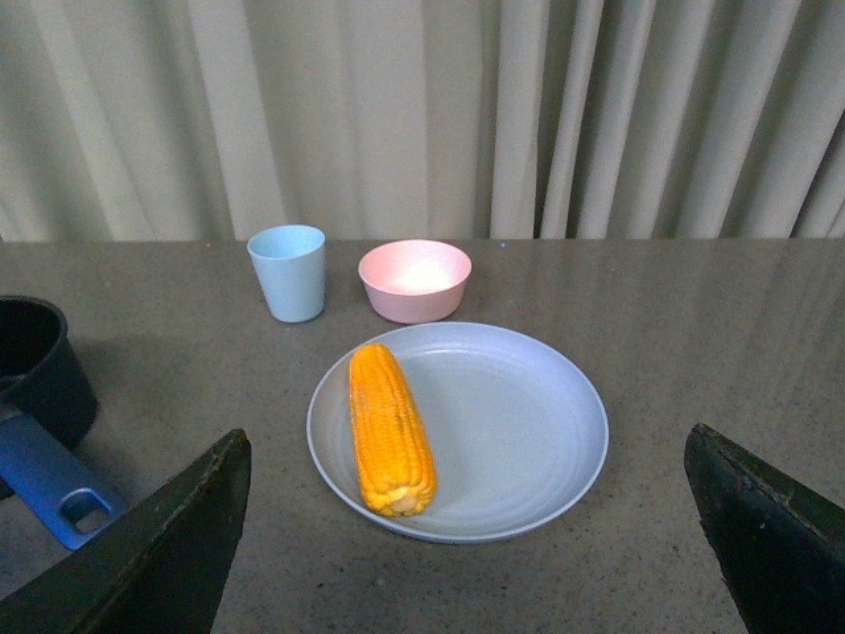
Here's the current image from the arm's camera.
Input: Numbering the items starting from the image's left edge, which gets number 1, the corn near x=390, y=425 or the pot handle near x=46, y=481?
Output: the pot handle
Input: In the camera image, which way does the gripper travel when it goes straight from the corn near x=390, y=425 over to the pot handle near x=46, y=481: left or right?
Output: left
